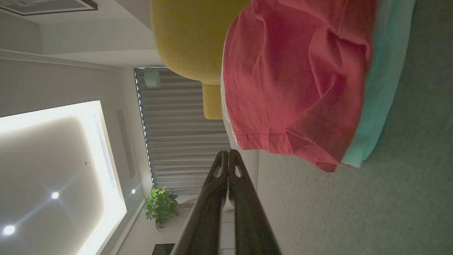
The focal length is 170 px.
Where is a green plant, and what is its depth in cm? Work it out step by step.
Position in the image: (161, 207)
Edges: (146, 217), (173, 193)
Span in pixels = sqrt((173 - 146)^2 + (217 - 193)^2) = 36 px
Actual span: about 70.1 cm
Depth = focal length * actual span / span in pixels = 170 * 70.1 / 36 = 331.0 cm
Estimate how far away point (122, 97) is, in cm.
347.1
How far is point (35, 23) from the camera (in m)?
1.491
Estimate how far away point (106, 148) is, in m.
2.821
